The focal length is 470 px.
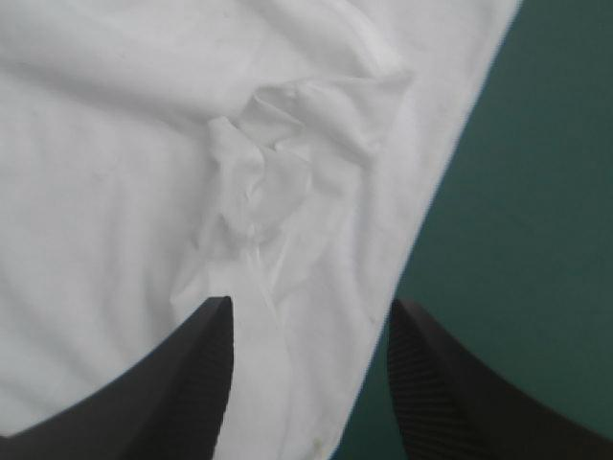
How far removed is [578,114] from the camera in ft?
0.782

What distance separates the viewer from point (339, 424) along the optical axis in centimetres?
26.2

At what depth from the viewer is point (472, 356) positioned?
91 millimetres

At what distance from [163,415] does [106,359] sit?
0.685 ft

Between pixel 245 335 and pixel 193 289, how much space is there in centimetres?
3.8

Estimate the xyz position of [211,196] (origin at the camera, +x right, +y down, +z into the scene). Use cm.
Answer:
(-5.0, -0.6, 24.9)

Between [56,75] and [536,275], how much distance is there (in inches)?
10.60

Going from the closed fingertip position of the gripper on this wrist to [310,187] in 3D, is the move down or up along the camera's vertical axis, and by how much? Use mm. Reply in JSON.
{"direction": "up", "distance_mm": 43}

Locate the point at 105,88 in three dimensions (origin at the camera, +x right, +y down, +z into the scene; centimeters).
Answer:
(-10.3, -6.1, 24.6)

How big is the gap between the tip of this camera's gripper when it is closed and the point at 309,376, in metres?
0.150

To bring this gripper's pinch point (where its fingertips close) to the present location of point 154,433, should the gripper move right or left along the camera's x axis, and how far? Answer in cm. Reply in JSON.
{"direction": "left", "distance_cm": 2.2}

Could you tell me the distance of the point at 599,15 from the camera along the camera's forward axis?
23.1 cm

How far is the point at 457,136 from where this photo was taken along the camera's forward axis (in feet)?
0.796

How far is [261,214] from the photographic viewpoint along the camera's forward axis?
251mm

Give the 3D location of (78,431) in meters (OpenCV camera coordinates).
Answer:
(-0.031, 0.030, 0.064)

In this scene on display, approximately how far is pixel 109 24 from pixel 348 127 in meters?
0.132

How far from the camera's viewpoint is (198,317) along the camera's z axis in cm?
10.5

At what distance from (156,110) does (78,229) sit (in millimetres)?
75

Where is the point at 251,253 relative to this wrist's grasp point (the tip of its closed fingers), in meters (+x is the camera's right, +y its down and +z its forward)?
(-0.030, -0.008, 0.131)

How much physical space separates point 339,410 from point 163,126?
18.0 centimetres

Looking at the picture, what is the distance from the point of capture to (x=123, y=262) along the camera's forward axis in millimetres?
253

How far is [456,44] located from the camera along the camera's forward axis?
0.236 meters
